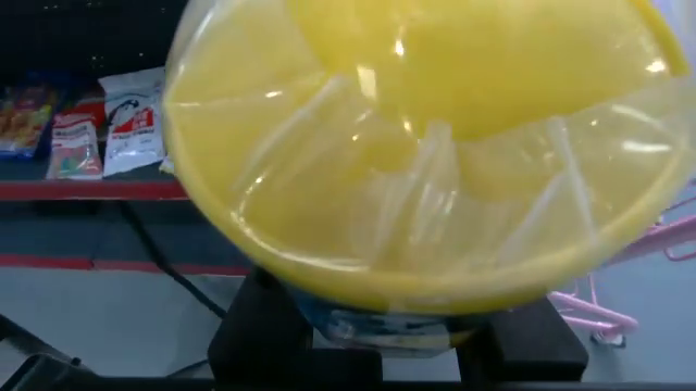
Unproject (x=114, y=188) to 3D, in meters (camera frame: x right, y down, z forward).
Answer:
(-0.472, -0.018, 0.727)

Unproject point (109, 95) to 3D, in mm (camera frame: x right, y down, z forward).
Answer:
(-502, -218, 754)

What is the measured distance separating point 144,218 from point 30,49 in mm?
527

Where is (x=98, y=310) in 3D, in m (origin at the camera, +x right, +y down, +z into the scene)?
(-0.759, 0.345, 1.093)

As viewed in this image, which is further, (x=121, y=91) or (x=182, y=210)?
(x=182, y=210)

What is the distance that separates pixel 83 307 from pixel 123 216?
11.75 inches

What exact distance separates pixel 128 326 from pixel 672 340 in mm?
1471

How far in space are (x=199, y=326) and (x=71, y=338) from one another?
16.25 inches

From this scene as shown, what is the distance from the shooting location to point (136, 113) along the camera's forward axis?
72.6cm

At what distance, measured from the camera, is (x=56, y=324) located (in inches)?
43.22

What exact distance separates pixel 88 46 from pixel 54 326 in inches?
33.56

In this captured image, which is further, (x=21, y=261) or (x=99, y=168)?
(x=21, y=261)

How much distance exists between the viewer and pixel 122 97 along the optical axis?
0.747m

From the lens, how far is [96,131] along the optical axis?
74.0cm

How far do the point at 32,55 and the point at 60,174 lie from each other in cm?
33.8

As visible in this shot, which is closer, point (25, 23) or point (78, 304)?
point (25, 23)

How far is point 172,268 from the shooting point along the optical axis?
3.541 feet

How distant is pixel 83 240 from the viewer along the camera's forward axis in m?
1.152

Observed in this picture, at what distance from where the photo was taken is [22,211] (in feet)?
4.050

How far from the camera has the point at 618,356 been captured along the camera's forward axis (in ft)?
2.954

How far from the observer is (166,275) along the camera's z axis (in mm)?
1098
